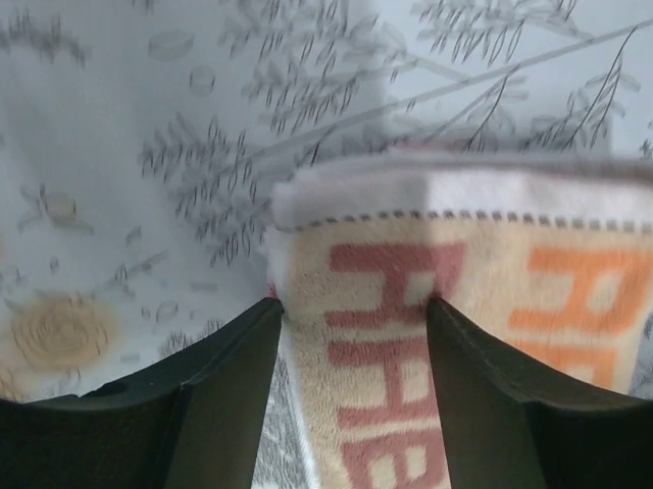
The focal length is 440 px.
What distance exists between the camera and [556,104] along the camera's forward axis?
5.58 inches

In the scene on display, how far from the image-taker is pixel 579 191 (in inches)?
5.42

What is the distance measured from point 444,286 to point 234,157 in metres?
0.080

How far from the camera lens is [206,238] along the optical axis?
14.3cm

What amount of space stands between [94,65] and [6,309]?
8.1 cm

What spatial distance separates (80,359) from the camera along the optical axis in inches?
6.02

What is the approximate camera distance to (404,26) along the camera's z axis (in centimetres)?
12.7

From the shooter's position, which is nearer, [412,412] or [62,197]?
[62,197]

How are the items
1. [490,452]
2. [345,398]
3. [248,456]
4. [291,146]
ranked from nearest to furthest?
[490,452] → [248,456] → [291,146] → [345,398]

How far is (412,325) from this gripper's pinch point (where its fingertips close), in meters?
0.023

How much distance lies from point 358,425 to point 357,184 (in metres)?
0.098

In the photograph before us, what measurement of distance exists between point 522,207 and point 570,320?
0.056 m

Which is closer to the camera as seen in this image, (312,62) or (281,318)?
(312,62)

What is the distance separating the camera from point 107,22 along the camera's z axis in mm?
118

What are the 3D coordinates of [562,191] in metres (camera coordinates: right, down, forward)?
(0.077, -0.017, 0.137)

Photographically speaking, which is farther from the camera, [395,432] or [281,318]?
[395,432]

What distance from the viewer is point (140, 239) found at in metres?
0.140

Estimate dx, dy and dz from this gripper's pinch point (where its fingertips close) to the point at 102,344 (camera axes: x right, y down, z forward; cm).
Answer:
(-8.4, 1.3, 0.4)

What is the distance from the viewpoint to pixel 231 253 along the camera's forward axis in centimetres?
14.6

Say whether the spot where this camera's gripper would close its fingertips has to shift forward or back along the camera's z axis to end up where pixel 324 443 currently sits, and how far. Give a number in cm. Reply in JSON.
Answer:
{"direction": "forward", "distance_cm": 2.6}

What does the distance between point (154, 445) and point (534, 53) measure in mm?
146

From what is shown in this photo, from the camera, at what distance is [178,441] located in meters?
0.070

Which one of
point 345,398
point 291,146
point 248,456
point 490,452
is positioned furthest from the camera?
point 345,398

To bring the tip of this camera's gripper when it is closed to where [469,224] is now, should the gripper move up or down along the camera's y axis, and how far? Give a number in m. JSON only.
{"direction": "up", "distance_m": 0.027}

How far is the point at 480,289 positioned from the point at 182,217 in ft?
0.333

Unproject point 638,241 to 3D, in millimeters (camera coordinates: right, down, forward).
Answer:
(110, -1, 146)

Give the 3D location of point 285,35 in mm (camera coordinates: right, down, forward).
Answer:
(-11, -59, 124)
